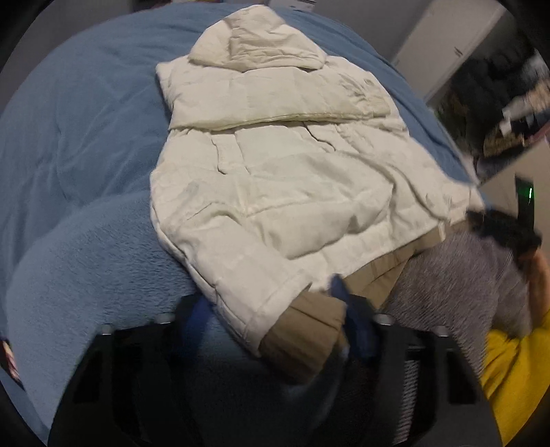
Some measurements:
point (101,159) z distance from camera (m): 0.23
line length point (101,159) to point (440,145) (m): 0.84
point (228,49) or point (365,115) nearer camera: point (228,49)
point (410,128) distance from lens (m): 0.46
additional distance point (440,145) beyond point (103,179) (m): 0.26
